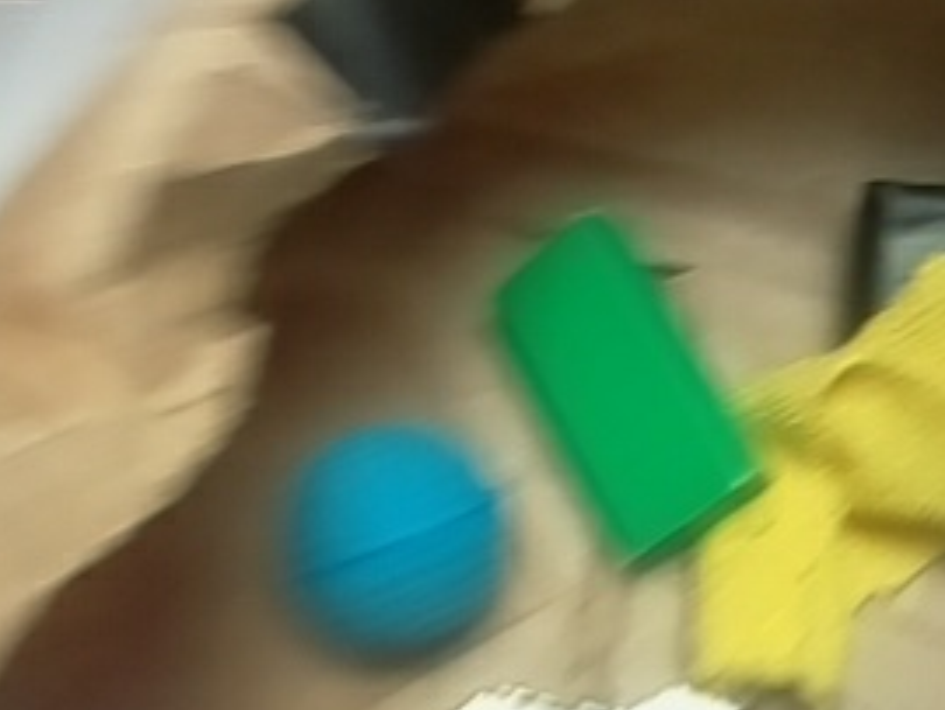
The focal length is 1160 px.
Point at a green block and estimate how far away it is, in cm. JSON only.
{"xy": [656, 449], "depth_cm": 21.1}
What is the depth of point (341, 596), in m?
0.205
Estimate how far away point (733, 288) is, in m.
0.234
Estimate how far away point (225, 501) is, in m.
0.231
